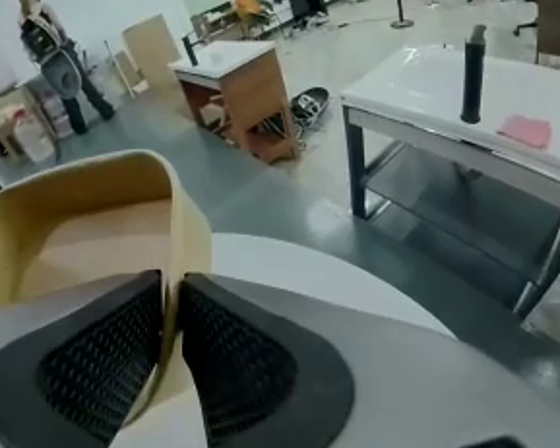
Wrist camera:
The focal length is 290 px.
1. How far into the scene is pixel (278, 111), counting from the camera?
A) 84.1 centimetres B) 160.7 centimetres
B)
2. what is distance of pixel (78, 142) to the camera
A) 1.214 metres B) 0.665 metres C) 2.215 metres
C)
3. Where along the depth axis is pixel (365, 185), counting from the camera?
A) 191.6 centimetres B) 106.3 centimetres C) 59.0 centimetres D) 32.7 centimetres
B)
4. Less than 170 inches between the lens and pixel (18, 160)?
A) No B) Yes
B)
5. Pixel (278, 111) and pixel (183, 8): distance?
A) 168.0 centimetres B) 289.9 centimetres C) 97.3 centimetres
B)
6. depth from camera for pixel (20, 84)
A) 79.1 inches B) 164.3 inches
A)
